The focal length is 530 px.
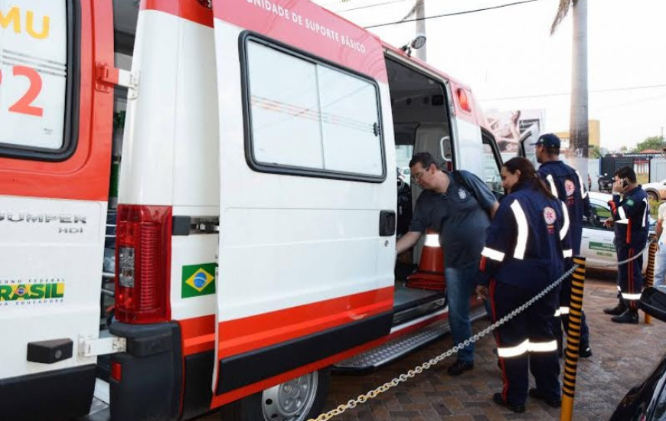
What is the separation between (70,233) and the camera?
1954 millimetres

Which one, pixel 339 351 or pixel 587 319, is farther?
pixel 587 319

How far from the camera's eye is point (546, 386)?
373cm

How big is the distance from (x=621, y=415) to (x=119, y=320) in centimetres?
199

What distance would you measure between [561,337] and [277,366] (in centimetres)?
316

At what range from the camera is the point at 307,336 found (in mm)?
2723

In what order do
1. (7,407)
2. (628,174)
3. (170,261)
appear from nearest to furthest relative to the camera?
(7,407) < (170,261) < (628,174)

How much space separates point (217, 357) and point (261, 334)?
10.8 inches

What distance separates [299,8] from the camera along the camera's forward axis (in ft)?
8.95

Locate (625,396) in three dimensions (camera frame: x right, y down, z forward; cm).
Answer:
(120, 77, 219)

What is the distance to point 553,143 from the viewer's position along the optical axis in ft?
15.6

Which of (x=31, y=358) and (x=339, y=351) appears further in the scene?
(x=339, y=351)

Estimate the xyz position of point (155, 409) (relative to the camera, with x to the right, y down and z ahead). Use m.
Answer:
(-0.71, 0.80, 2.14)

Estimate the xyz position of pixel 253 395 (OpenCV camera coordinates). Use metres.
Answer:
(-0.39, 0.91, 2.62)

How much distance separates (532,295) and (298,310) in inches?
67.7

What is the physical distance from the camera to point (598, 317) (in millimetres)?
6418

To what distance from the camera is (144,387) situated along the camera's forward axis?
6.88ft

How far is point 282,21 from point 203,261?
48.5 inches

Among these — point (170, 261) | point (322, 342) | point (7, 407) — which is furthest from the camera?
point (322, 342)

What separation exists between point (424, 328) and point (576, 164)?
9.96 meters

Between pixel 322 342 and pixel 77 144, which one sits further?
pixel 322 342

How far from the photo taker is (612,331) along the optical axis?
19.1 ft

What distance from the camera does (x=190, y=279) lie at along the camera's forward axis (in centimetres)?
223
